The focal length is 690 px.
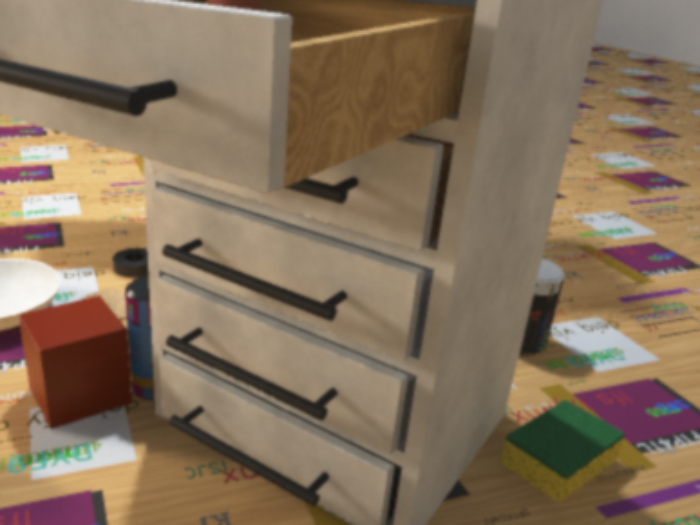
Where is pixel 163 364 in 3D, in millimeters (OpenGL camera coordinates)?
(-187, -103, -671)

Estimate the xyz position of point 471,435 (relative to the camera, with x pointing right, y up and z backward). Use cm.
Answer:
(11.5, -16.7, -68.0)

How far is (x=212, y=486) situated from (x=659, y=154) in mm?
1574

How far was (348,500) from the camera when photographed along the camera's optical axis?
0.596 metres

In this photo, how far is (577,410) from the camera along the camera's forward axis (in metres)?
0.755

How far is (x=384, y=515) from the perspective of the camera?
0.588 metres

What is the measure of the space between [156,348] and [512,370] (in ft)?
1.239

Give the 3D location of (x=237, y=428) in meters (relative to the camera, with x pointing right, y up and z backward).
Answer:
(-0.107, -0.158, -0.643)

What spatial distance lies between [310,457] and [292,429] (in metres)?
0.028

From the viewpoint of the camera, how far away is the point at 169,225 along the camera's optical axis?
59.8 centimetres

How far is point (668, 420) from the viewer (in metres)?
0.815

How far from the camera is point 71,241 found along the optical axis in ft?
3.590

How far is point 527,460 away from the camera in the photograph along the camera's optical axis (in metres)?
0.691

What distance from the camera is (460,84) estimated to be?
0.453 meters

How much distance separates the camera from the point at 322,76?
311 millimetres

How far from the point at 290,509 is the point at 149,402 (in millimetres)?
216

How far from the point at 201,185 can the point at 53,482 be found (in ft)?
1.043
